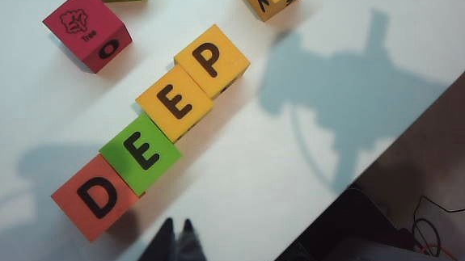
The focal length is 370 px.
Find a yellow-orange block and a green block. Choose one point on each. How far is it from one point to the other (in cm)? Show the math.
Yellow-orange block: at (210, 59), depth ≈ 33.0 cm
Green block: at (140, 153), depth ≈ 31.0 cm
Difference across the image ≈ 10.1 cm
Depth difference = 33.0 − 31.0 = 2.0 cm
Straight-line distance = √(difference across the image² + depth difference²) = √(10.1² + 2.0²) = 10.3 cm
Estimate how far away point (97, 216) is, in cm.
29.8
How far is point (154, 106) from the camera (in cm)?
31.9
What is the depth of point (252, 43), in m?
0.388
